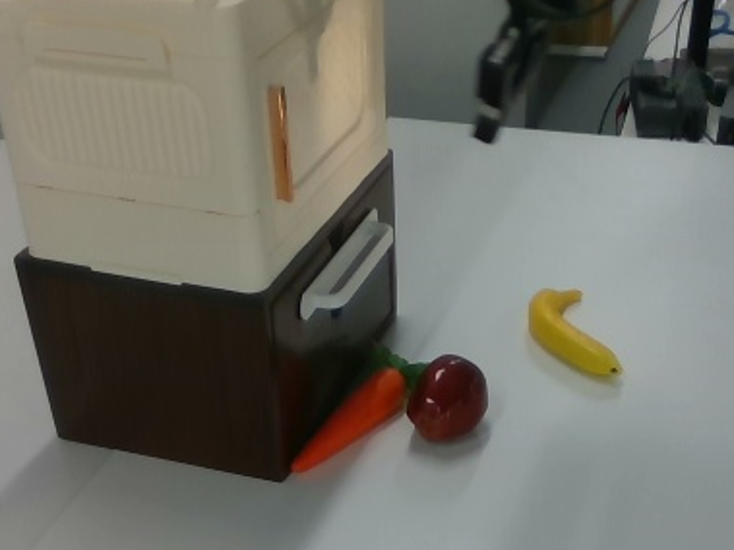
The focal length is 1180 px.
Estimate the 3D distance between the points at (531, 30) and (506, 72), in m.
0.046
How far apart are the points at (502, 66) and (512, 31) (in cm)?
3.3
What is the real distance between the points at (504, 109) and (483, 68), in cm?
6.7
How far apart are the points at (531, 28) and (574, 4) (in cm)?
3.9
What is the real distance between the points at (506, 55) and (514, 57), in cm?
1.9
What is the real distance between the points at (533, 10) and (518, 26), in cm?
1.8
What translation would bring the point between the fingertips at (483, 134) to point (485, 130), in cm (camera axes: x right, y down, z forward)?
0.0, 0.1, -1.8
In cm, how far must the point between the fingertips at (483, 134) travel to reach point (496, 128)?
1.9
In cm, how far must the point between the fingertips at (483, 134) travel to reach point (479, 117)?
2.5
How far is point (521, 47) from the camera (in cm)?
100.2
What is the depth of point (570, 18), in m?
0.996
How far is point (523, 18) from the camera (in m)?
0.987
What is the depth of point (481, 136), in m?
1.084
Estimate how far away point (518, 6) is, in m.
0.984
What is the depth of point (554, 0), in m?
0.976
